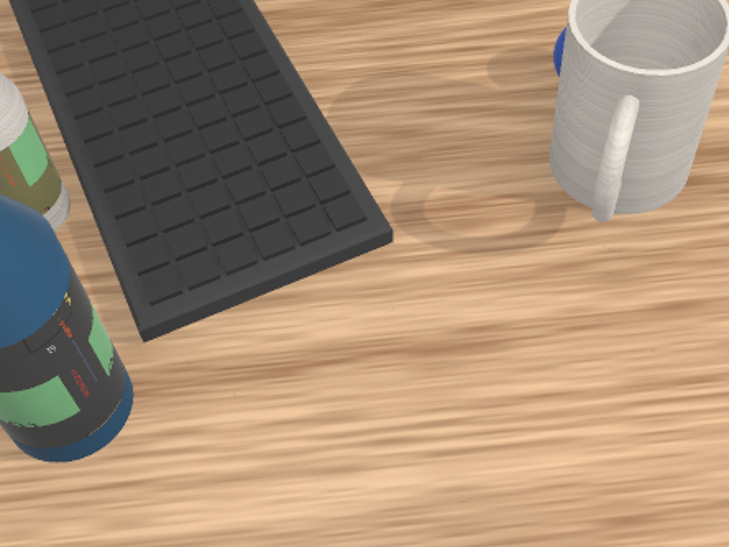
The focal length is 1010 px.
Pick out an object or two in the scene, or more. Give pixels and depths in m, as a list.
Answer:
- keyboard (178,109): 0.543 m
- mug (655,102): 0.439 m
- bottle (4,304): 0.353 m

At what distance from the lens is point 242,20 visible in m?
0.577

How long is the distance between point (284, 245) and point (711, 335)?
203mm

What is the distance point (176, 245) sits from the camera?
487mm

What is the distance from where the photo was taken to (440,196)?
517mm

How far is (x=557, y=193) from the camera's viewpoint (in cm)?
51.4

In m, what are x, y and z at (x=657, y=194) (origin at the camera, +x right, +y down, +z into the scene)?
(0.144, -0.039, 0.494)

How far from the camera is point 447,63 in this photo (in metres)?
0.572

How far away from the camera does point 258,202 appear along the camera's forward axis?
0.500 m

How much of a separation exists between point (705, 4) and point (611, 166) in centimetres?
9.7

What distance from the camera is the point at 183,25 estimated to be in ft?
1.911

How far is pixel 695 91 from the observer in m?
0.440

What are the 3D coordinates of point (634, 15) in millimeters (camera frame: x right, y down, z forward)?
(130, -124, 488)

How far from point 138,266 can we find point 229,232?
0.046 metres

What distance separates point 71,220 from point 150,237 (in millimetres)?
55
